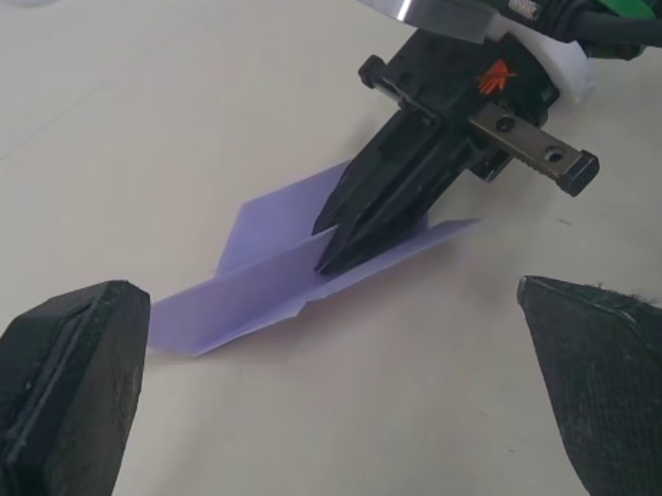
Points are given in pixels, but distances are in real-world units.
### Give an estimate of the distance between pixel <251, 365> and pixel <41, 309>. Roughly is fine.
The distance is about 15 cm.

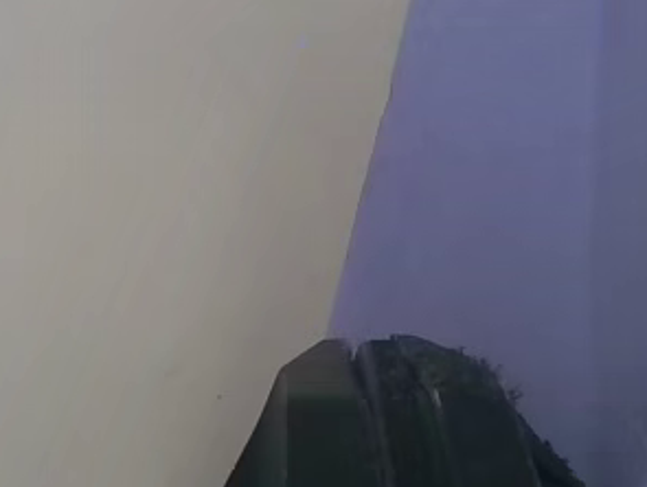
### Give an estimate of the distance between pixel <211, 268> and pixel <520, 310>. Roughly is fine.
The distance is about 5 cm.

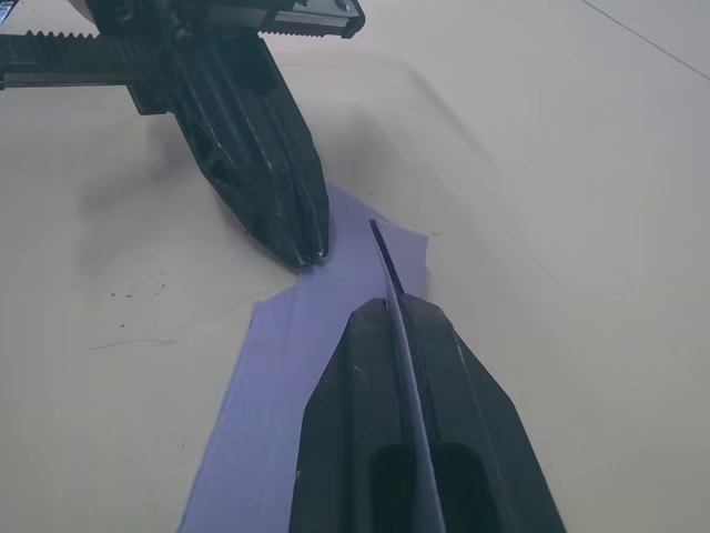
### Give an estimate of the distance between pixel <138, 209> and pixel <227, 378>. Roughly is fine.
The distance is about 8 cm.

